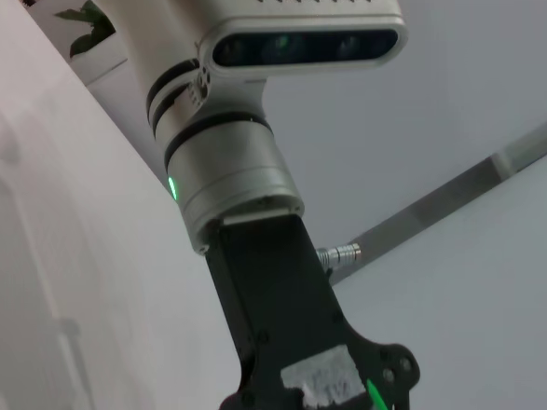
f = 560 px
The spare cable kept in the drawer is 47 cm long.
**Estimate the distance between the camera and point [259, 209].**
~7.4 inches

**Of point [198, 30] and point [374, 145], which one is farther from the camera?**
point [374, 145]

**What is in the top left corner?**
A green plant.

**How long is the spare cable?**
The spare cable is 47 cm long.

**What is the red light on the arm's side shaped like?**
The light is green, a thin strip.

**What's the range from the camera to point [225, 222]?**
~7.4 inches

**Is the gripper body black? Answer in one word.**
Yes

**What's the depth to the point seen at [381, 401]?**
~6.0 inches

